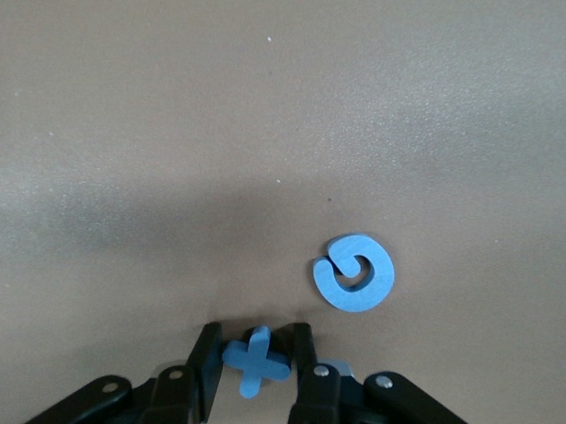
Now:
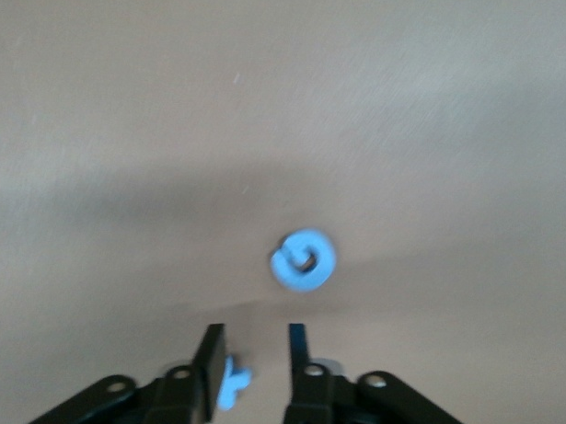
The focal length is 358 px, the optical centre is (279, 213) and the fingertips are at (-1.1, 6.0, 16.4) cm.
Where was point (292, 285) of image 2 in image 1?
[341, 302]
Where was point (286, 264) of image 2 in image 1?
[333, 276]
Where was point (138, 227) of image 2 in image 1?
[147, 234]
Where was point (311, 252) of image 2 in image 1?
[363, 261]
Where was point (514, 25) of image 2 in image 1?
out of view
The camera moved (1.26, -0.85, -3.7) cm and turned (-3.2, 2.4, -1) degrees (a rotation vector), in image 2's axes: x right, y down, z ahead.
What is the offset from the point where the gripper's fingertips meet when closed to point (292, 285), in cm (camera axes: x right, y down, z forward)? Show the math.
In image 1: (341, 302)
Lens distortion: small
Without the rotation = (341, 302) rotated by (3.2, -2.4, 1) degrees = (324, 281)
Disparity in x = 324 - 292 = 32 px
Pixels from centre = 324 - 279 = 45 px
Depth = (focal length * move right - pixels from centre * move ahead) / disparity = (358 * 1.26 - 45 * (-3.7)) / 32 = (451.08 - (-166.5)) / 32 = 617.58 / 32 = 19.3 cm
Right of the camera = (x - centre x) * depth / focal length = (292 - 279) * 19.3 / 358 = 0.7 cm
Down from the camera = (y - centre y) * depth / focal length = (285 - 213) * 19.3 / 358 = 3.9 cm
Offset = (right, down, depth) - fingertips = (0.7, 3.9, 19.3) - (-1.1, 6.0, 16.4) = (1.8, -2.1, 2.9) cm
Between the fingers? no
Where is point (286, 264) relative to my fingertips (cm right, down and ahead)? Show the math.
In image 1: (333, 276)
Lens distortion: small
Without the rotation = (333, 276) rotated by (3.2, -2.4, 1) degrees = (316, 256)
Disparity in x = 316 - 286 = 30 px
Pixels from centre = 316 - 279 = 37 px
Depth = (focal length * move right - pixels from centre * move ahead) / disparity = (358 * 1.26 - 37 * (-3.7)) / 30 = (451.08 - (-136.9)) / 30 = 587.98 / 30 = 19.6 cm
Right of the camera = (x - centre x) * depth / focal length = (286 - 279) * 19.6 / 358 = 0.4 cm
Down from the camera = (y - centre y) * depth / focal length = (264 - 213) * 19.6 / 358 = 2.8 cm
Offset = (right, down, depth) - fingertips = (0.4, 2.8, 19.6) - (-1.1, 6.0, 16.4) = (1.5, -3.2, 3.2) cm
Between the fingers? no
